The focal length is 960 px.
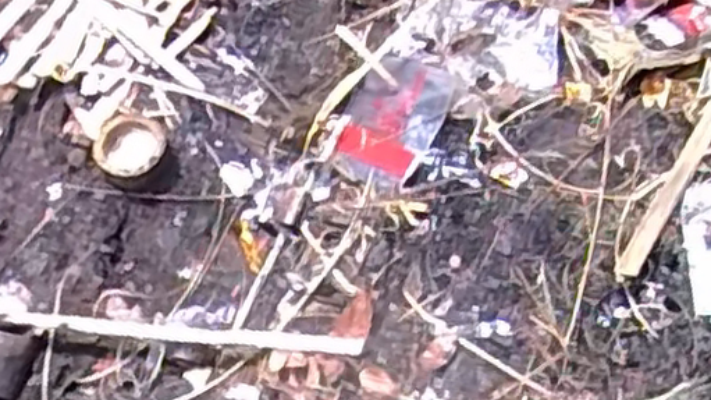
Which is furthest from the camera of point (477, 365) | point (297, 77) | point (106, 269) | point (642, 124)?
point (297, 77)

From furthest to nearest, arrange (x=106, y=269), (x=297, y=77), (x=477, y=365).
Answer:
1. (x=297, y=77)
2. (x=106, y=269)
3. (x=477, y=365)

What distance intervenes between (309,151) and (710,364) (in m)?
0.523

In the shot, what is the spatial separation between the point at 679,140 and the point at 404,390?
1.265 feet

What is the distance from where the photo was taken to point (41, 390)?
106.1 centimetres

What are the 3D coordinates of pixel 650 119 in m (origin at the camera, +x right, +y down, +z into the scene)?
(0.319, -0.087, 1.038)

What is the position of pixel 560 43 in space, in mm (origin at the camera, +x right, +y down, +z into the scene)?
(243, -185, 1138)

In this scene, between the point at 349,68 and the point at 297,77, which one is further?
the point at 297,77

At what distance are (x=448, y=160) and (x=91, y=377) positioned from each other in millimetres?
456

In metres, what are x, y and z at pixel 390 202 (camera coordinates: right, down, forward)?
(0.038, 0.003, 1.051)

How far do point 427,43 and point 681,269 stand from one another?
422mm

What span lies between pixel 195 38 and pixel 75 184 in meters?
0.293

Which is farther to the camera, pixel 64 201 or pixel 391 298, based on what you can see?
pixel 64 201

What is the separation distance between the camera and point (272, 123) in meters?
1.205

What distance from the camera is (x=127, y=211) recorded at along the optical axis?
1197mm

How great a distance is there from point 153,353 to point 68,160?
321 millimetres

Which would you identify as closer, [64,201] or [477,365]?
[477,365]

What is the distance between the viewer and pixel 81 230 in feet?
3.852

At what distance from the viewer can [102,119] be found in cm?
125.4

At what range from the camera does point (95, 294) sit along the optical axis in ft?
3.715

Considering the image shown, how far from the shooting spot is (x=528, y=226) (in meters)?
0.978

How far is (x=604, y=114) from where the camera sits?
106.4cm

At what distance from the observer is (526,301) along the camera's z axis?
943 mm
